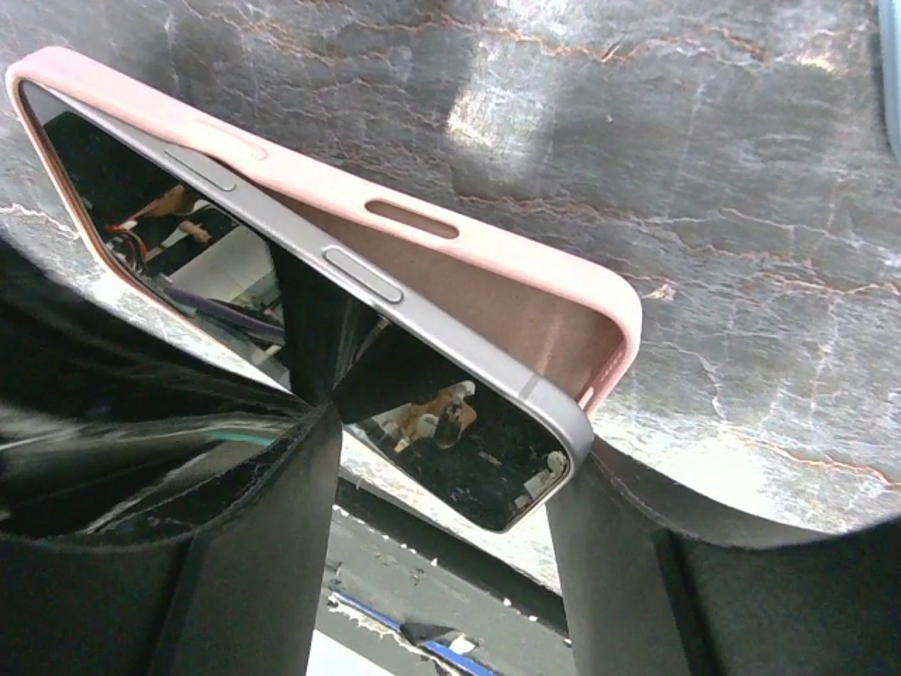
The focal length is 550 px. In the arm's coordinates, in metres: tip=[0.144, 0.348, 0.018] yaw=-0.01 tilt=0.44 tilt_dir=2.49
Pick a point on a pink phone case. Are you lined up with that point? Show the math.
Pink phone case: at (549, 306)
Where the gripper would land: (440, 416)
Error right in the picture ≈ 0.027 m
Error up in the picture ≈ 0.041 m
Picture right, in the arm's axes = (cos(yaw), sin(yaw)) = (cos(-0.01), sin(-0.01)) = (1.000, -0.010)
Picture up, in the arm's axes = (-sin(yaw), cos(yaw)) = (0.010, 1.000)
Move = error right * picture right + error up * picture up = 0.027 * (1.000, -0.010) + 0.041 * (0.010, 1.000) = (0.027, 0.041) m
Target = tip + move = (0.144, 0.348) + (0.027, 0.041) = (0.171, 0.389) m
Distance to move = sqrt(0.027^2 + 0.041^2) = 0.049 m
Lined up (within 0.02 m)? 0.049 >= 0.02, so no
